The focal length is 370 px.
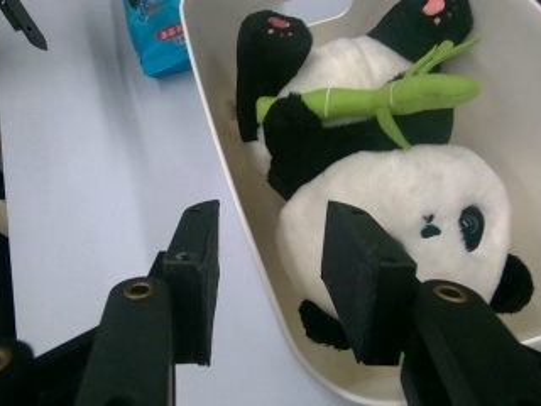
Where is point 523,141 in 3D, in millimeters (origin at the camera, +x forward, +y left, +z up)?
(236, -152, 37)

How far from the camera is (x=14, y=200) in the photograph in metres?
0.33

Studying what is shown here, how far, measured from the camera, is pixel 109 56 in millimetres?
408

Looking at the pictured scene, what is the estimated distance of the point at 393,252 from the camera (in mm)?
79

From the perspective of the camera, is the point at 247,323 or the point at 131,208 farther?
the point at 131,208

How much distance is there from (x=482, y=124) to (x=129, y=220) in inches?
11.14

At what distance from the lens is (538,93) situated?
219mm

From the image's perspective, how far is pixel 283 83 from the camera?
23.8 cm

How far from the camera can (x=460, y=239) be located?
0.642 ft

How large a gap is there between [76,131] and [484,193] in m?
0.36

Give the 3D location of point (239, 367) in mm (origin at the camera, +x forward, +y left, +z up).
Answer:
(267, 23, -120)

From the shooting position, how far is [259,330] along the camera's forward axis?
0.28 meters

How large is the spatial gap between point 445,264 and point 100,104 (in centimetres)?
35.6

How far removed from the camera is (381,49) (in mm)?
245

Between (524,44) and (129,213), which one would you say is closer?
(524,44)

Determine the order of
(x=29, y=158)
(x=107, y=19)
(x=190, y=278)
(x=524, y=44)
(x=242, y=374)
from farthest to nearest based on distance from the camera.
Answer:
(x=107, y=19) → (x=29, y=158) → (x=242, y=374) → (x=524, y=44) → (x=190, y=278)

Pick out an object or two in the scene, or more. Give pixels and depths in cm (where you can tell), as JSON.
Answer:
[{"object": "green bamboo stalk", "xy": [387, 93], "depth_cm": 20.5}, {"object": "bin wall", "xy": [234, 170]}]

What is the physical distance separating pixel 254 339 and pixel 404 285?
0.22m
